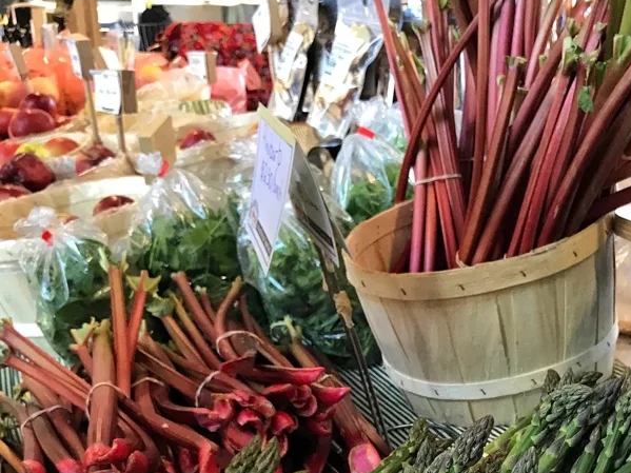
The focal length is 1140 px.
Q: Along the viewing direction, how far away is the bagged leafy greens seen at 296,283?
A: Around 68.2 in.
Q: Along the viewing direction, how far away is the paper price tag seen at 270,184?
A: Around 58.3 in.
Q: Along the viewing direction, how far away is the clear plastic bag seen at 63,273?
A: Around 66.6 in.
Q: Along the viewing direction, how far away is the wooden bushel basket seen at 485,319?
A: Around 53.8 in.
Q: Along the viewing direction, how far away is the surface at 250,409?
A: Around 56.6 in.
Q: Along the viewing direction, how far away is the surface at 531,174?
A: Around 54.3 in.
